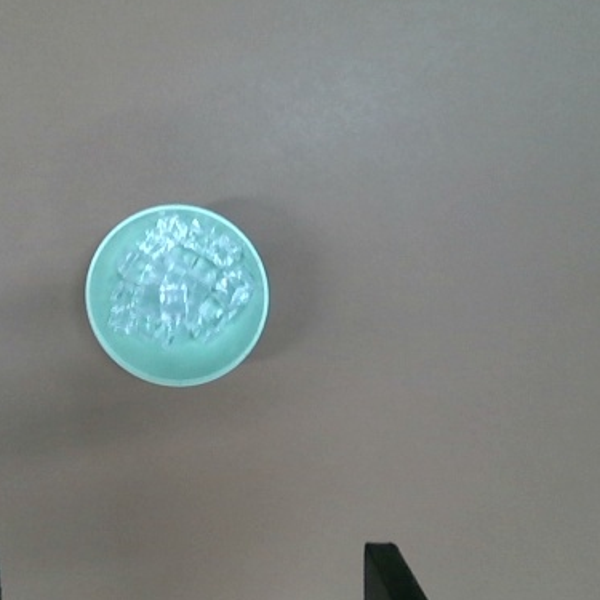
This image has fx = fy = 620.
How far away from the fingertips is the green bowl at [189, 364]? 32.3cm
